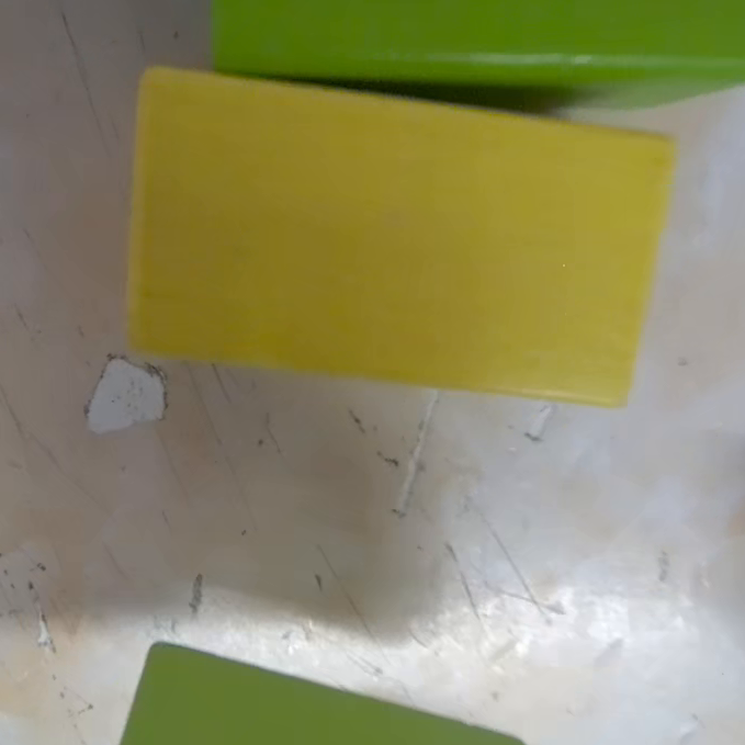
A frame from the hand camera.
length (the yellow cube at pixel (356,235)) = 5.9 cm.
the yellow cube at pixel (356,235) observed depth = 8.2 cm.
